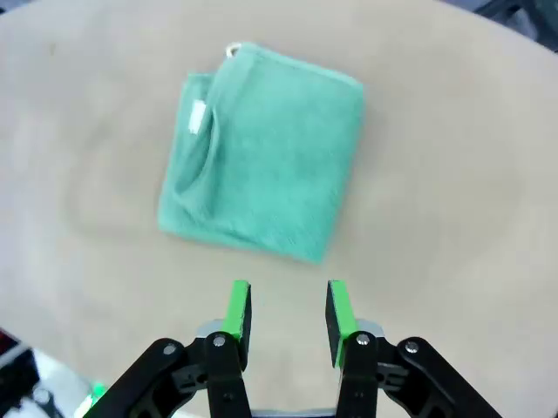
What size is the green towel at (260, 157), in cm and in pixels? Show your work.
Real size: about 19.4 cm
Edge pixels: (241, 246), (283, 55)
Size in the image = sqrt((283 - 241)^2 + (246 - 55)^2) = 196 px
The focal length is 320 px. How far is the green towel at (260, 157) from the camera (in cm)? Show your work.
Distance = focal length * real size / size in the image = 320 * 19.4 / 196 = 31.7 cm
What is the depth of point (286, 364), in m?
0.35
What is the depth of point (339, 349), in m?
0.10
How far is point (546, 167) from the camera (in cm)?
28.3
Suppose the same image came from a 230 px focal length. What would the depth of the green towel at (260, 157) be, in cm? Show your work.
Distance = focal length * real size / size in the image = 230 * 19.4 / 196 = 22.8 cm
